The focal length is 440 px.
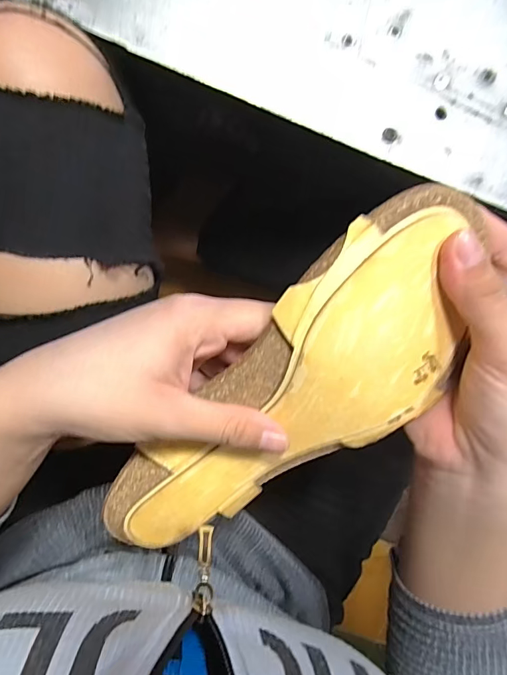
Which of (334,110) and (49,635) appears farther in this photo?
(334,110)

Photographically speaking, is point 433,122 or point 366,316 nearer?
point 366,316

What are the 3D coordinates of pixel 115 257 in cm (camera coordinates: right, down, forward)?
(-9.6, -5.6, 30.8)

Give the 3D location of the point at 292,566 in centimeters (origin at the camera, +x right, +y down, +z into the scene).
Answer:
(3.0, 17.8, 34.3)

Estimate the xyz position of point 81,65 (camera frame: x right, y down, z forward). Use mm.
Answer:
(-105, -166, 270)

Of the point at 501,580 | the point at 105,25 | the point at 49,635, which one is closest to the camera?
the point at 49,635

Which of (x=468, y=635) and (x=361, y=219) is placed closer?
(x=361, y=219)

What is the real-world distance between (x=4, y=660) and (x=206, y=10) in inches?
14.69

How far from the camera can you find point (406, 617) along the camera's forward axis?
0.276 m

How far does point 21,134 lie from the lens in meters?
0.254

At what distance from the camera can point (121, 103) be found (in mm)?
303

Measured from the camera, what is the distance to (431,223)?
7.23 inches

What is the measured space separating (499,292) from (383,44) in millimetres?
232

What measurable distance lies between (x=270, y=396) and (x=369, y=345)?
52mm

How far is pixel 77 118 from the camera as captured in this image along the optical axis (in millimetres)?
268

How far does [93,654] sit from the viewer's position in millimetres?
156

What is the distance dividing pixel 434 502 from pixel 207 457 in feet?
0.385

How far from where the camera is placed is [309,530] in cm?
37.7

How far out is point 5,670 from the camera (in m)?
0.150

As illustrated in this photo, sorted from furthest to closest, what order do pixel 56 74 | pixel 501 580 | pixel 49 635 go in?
pixel 56 74, pixel 501 580, pixel 49 635

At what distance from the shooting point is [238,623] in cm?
18.6

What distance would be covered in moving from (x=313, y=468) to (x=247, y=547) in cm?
8.6

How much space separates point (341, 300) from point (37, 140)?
20.4 cm
